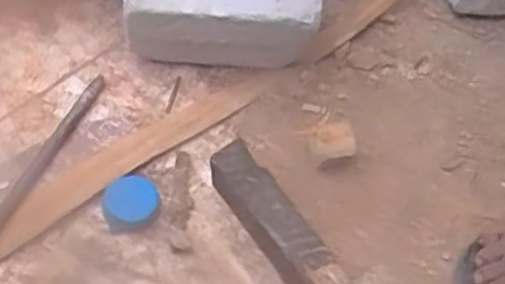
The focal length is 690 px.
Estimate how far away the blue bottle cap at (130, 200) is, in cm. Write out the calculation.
Edge pixels: (101, 200), (160, 200)
Physical size ≈ 6.0 cm
Size in the image = 160 - 101 = 59 px
Depth = focal length × physical size / size in the image = 690 × 6.0 / 59 = 70.2 cm
